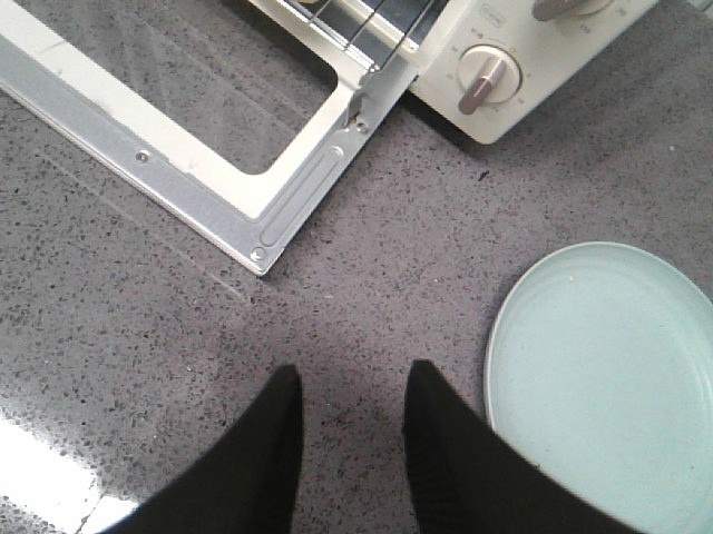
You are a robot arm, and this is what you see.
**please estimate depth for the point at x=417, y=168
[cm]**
37.1 cm.

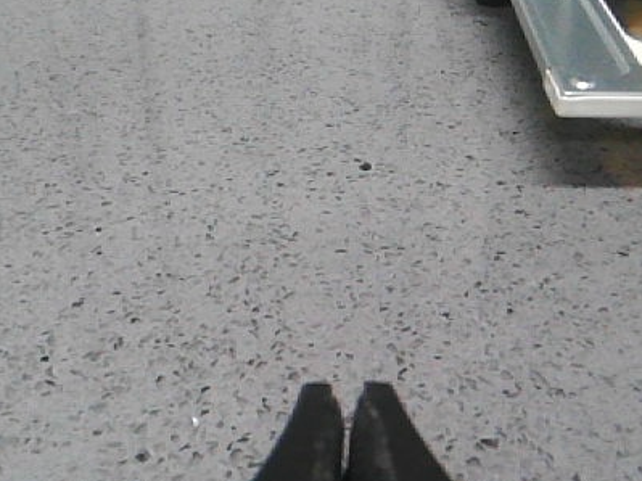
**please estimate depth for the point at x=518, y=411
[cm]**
17.8 cm.

